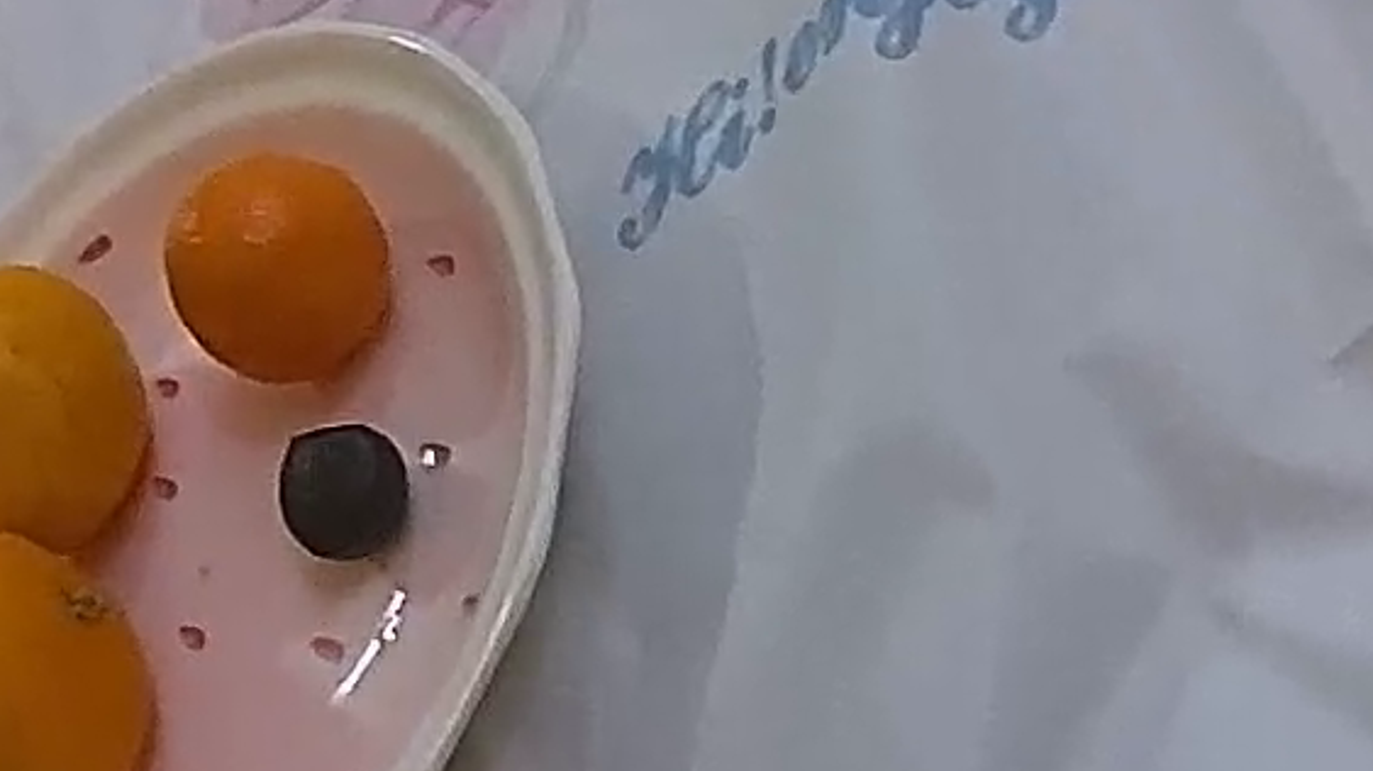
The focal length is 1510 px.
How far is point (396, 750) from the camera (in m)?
0.245
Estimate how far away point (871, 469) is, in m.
0.208
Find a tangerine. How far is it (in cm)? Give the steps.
Pixel: (279, 262)
Opposite edges: (278, 152), (278, 381)
Size in pixels = 381 - 152 = 229 px
Real size ≈ 4.3 cm
Depth = focal length * real size / size in pixels = 1510 * 4.3 / 229 = 28.4 cm
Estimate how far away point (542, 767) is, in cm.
23.6
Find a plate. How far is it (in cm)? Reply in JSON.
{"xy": [320, 691], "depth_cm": 26.6}
